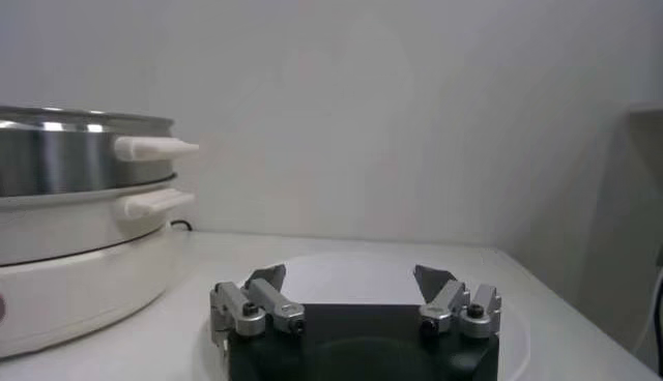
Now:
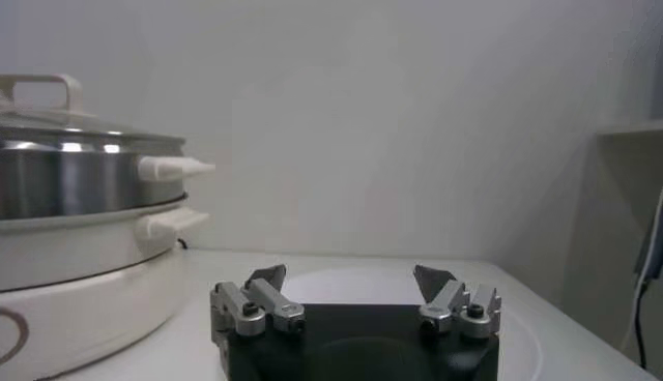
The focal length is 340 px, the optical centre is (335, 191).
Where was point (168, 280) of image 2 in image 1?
[155, 260]
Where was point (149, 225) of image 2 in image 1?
[127, 205]
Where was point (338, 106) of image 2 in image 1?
[340, 85]
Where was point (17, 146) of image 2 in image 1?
out of view
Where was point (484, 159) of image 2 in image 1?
[495, 141]
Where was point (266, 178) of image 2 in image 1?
[268, 160]
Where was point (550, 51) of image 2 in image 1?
[573, 22]
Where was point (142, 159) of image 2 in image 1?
[118, 139]
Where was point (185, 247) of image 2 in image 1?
[189, 228]
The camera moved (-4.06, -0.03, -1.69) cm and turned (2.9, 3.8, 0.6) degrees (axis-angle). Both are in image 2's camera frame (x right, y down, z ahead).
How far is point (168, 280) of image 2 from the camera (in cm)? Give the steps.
Match in image 1: (155, 260)
Lens distortion: small
Without the rotation = (155, 260) rotated by (-2.9, -3.8, -0.6) degrees = (123, 283)
Parallax in x = 123 − 168 = -45 px
Pixels from centre = 123 − 335 = -212 px
Depth = (focal length × move right − pixels from centre × move ahead) ÷ parallax = (340 × (-4.06) − (-212) × (-1.69)) ÷ (-45) = (-1380.4 − 358.28) ÷ (-45) = -1738.68 ÷ (-45) = 38.6 cm
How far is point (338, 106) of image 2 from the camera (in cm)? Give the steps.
Match in image 1: (340, 85)
Lens distortion: small
Without the rotation = (340, 85) rotated by (-2.9, -3.8, -0.6) degrees = (317, 104)
Parallax in x = 317 − 338 = -21 px
Pixels from centre = 317 − 335 = -18 px
Depth = (focal length × move right − pixels from centre × move ahead) ÷ parallax = (340 × (-4.06) − (-18) × (-1.69)) ÷ (-21) = (-1380.4 − 30.42) ÷ (-21) = -1410.82 ÷ (-21) = 67.2 cm
